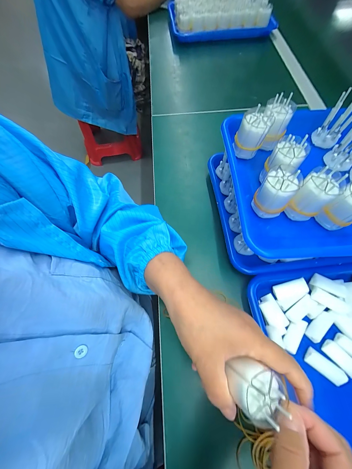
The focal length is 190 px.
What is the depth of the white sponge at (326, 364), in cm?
25.3
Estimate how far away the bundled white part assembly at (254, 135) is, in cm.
28.3
